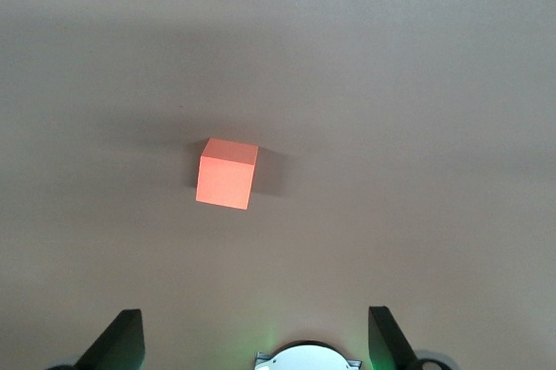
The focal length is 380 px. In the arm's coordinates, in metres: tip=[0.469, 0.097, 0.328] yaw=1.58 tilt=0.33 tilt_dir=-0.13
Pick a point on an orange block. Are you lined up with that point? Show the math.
Orange block: at (227, 162)
Spot straight below the gripper: (282, 105)
Error right in the picture ≈ -0.061 m
Error up in the picture ≈ -0.050 m
Picture right, in the arm's axes = (cos(yaw), sin(yaw)) = (cos(1.58), sin(1.58)) = (-0.009, 1.000)
Picture up, in the arm's axes = (-sin(yaw), cos(yaw)) = (-1.000, -0.009)
Move = error right * picture right + error up * picture up = -0.061 * (-0.009, 1.000) + (-0.050) * (-1.000, -0.009) = (0.051, -0.061) m
New position = tip + move = (0.469, 0.097) + (0.051, -0.061) = (0.520, 0.036) m
Length of the move = sqrt(0.051^2 + (-0.061)^2) = 0.080 m
Lined up (within 0.02 m)? 0.080 >= 0.02, so no
